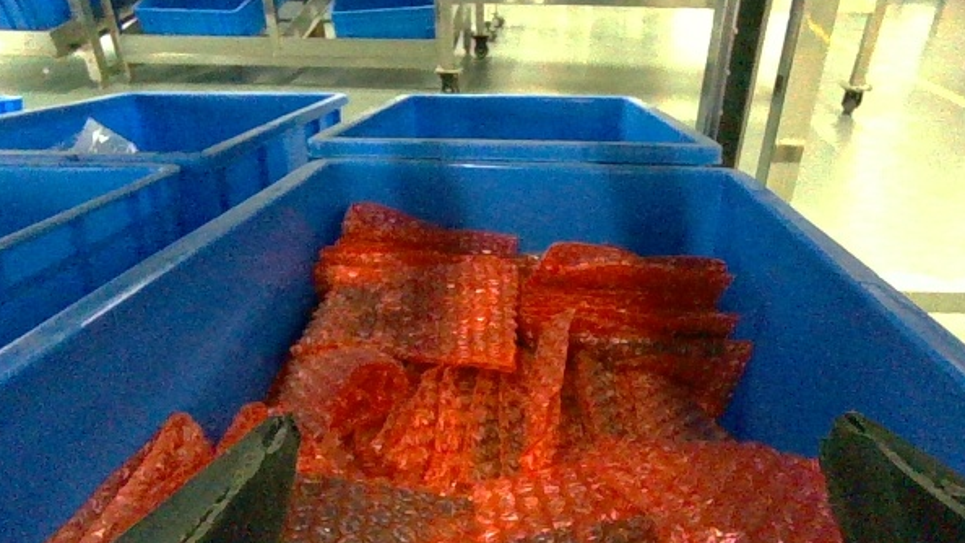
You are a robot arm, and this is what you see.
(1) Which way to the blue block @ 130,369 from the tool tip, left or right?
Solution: Left, as far as I can tell.
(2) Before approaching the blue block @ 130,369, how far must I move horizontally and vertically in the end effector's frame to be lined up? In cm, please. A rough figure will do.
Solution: Shift 17 centimeters left and 10 centimeters down.
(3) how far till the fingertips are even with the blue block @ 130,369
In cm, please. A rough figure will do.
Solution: 14 centimeters ahead.
